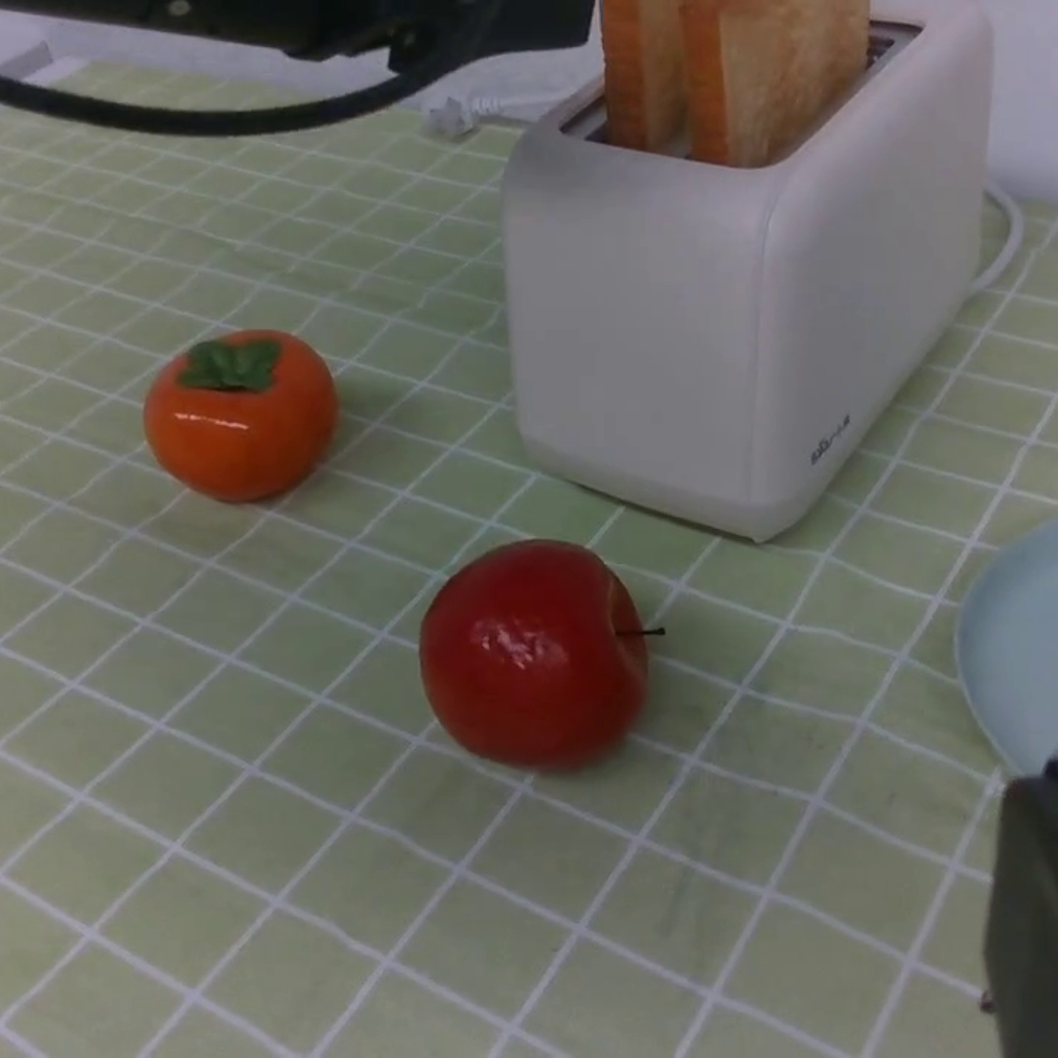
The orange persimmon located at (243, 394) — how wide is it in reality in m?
about 0.087 meters

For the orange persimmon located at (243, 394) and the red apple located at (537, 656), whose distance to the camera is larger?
the orange persimmon

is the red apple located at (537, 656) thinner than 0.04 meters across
no

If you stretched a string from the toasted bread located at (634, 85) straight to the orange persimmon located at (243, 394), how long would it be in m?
about 0.226 meters

